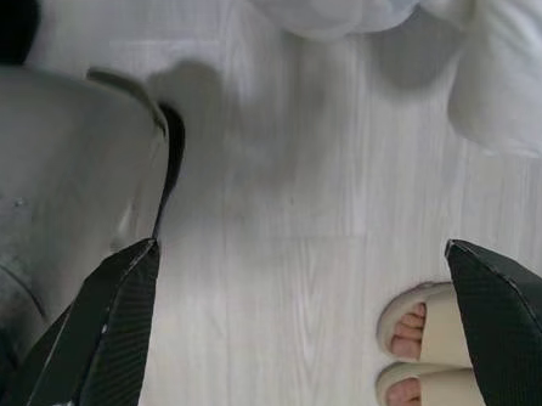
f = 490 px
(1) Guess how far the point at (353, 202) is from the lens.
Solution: 58.7 cm.
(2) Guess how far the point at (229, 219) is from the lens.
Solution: 58.5 cm.
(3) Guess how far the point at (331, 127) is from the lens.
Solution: 56.2 cm.
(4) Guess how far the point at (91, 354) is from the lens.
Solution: 7.2 cm.
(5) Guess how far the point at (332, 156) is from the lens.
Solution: 57.0 cm.
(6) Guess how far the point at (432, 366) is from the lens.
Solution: 61.8 cm.
